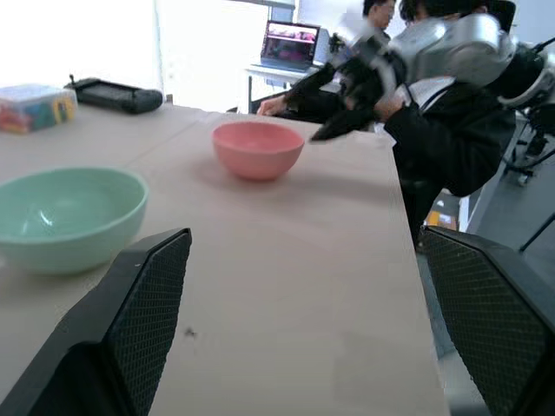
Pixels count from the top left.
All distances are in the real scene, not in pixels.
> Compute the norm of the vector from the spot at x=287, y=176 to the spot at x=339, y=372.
I'd say 12.2 inches.
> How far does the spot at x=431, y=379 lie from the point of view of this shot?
Its depth is about 9.1 inches.
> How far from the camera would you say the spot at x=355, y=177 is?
I'd say 20.2 inches.
